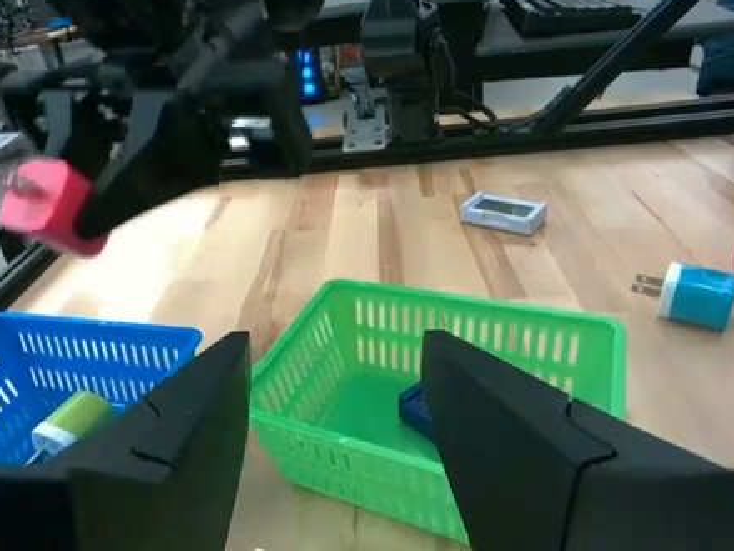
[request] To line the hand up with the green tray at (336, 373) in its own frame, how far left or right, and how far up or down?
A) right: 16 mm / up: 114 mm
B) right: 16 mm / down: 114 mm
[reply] B)
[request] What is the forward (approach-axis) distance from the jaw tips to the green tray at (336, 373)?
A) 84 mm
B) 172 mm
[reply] B)
